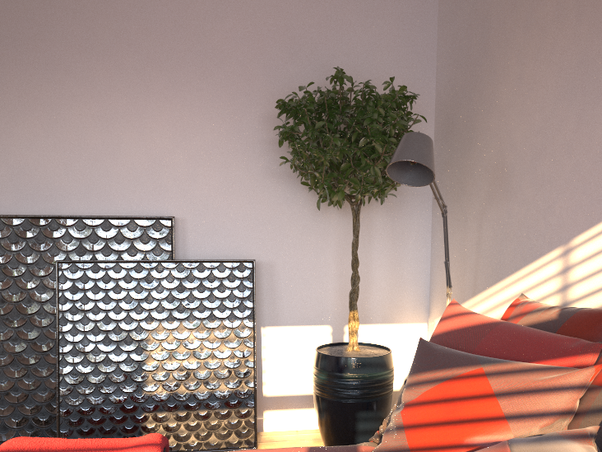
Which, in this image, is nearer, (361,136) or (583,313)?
(583,313)

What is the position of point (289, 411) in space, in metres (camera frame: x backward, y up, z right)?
(-4.19, -1.08, -0.07)

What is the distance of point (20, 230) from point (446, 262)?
85.7 inches

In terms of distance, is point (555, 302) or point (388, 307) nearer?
point (555, 302)

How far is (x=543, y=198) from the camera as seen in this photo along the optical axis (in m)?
3.02

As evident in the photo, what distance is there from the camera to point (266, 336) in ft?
13.6

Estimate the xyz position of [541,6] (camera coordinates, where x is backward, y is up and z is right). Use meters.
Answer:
(-3.08, 0.91, 1.01)

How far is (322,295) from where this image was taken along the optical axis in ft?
13.8

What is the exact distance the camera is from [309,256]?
4.18 m

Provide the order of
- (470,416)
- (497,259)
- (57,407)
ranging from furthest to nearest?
(57,407) > (497,259) > (470,416)

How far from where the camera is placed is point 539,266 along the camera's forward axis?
3.04 meters

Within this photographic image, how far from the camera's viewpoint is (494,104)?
350 cm

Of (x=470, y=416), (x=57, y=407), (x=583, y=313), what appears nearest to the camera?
(x=470, y=416)

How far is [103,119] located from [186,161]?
0.48 meters

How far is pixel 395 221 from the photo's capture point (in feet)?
14.0

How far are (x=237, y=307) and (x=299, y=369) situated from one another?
0.58 meters

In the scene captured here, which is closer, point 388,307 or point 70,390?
point 70,390

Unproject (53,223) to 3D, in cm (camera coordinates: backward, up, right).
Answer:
(-385, 1, -128)

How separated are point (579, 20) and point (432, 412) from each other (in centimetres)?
166

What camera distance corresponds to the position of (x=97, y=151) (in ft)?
13.0

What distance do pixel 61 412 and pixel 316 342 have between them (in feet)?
4.70

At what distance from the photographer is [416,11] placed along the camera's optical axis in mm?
4248

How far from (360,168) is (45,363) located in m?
1.93
